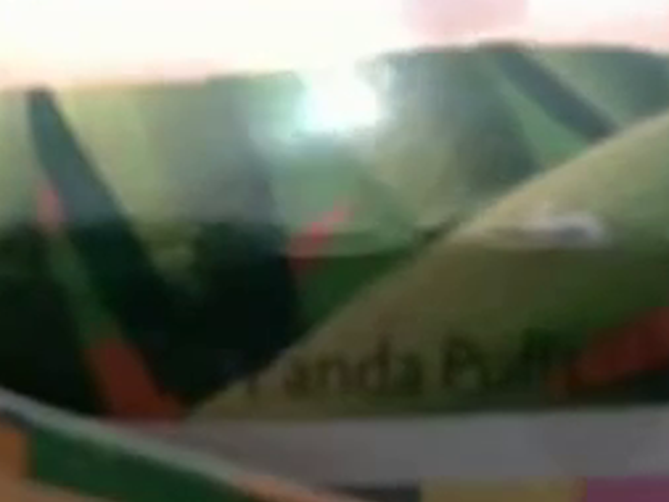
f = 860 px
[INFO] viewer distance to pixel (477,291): 5.0 centimeters
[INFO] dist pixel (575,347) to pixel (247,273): 2.0 centimeters
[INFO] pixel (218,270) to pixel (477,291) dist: 1.5 centimeters
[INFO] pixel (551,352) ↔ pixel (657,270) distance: 0.8 centimeters
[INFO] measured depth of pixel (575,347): 5.1 centimeters
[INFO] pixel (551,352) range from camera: 5.1 centimeters
